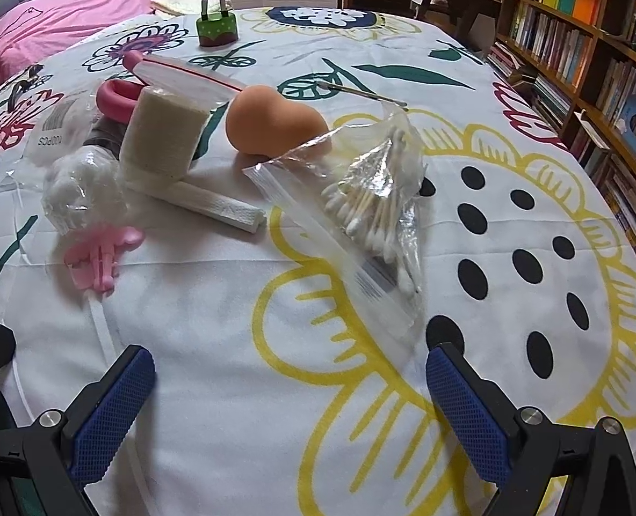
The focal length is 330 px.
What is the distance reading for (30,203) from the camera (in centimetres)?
15.0

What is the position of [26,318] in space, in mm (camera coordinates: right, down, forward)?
(-135, 30, 108)

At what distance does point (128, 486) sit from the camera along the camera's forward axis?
7.9 centimetres

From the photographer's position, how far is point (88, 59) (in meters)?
0.304

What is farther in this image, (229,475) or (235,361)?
(235,361)

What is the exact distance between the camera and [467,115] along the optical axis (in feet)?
0.731

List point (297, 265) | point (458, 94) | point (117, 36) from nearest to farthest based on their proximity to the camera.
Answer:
1. point (297, 265)
2. point (458, 94)
3. point (117, 36)

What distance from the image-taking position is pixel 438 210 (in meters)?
0.158

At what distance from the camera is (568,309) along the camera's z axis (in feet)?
0.418

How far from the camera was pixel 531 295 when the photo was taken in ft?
0.432

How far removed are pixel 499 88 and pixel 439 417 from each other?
31.4cm

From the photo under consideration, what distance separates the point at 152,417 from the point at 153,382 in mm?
13

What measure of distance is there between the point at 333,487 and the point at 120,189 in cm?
15.2

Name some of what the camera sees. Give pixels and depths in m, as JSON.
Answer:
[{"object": "white gauze roll", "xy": [164, 140], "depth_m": 0.133}, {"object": "orange sponge", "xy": [276, 124], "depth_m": 0.150}]

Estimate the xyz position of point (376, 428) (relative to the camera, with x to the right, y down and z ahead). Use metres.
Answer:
(0.020, 0.057, 0.100)

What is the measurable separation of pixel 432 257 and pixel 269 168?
0.272 feet

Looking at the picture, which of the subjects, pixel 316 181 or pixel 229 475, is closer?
pixel 229 475

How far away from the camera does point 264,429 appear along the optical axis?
0.320ft
